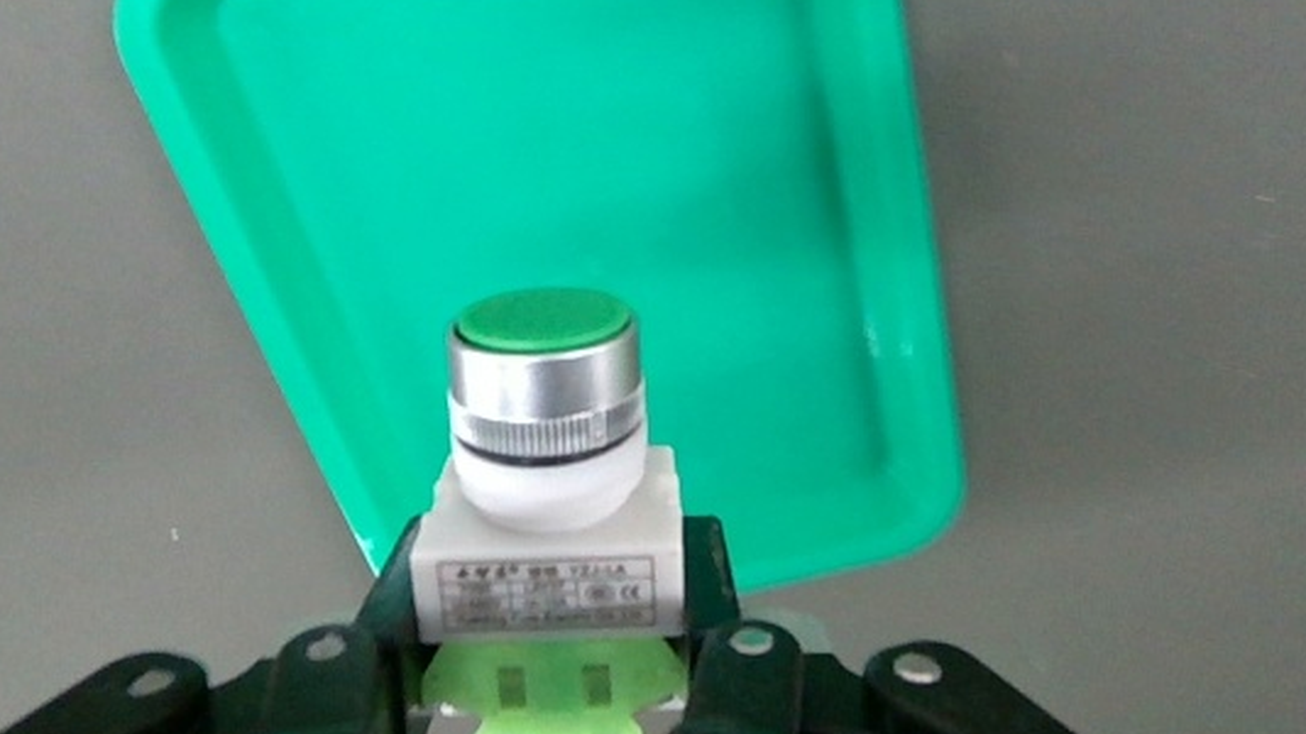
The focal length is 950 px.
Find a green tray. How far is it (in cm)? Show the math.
Pixel: (588, 52)
Edge pixels: (250, 323), (919, 135)
Size in the image = sqrt((919 - 250)**2 + (323 - 135)**2) = 695 px
Physical size ~ 26.1 cm
Depth = focal length * physical size / size in the image = 950 * 26.1 / 695 = 35.7 cm
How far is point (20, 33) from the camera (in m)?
0.346
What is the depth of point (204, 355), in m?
0.404
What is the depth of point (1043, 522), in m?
0.459
